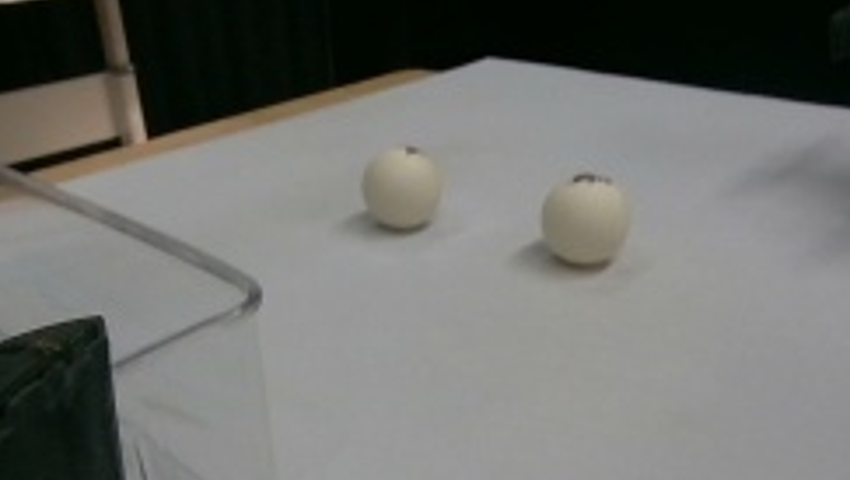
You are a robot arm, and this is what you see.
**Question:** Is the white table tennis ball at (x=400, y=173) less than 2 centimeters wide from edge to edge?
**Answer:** no

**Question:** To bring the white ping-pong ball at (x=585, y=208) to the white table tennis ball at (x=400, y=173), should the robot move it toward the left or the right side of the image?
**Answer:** left

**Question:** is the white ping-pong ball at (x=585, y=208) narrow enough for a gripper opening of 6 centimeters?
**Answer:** yes

